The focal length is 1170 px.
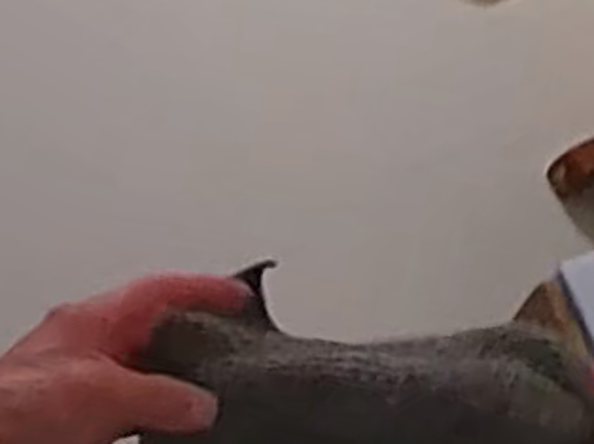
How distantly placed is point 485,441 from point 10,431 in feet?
0.787

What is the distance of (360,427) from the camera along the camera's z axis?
1.877ft

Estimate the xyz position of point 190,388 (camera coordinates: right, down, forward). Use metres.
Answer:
(-0.048, 0.075, 0.519)

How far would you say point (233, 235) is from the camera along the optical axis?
2447 millimetres

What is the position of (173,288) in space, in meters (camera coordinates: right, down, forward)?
(-0.058, 0.031, 0.545)

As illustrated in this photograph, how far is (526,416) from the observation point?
57.2 centimetres

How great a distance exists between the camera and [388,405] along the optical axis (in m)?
0.560

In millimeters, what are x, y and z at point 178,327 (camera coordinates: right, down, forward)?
(-56, 50, 552)

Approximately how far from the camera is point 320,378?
552 mm

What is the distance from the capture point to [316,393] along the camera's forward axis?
0.554 meters

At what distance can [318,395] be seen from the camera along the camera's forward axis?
21.86 inches

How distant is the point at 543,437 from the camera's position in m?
0.578

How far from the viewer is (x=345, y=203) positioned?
226.5 cm
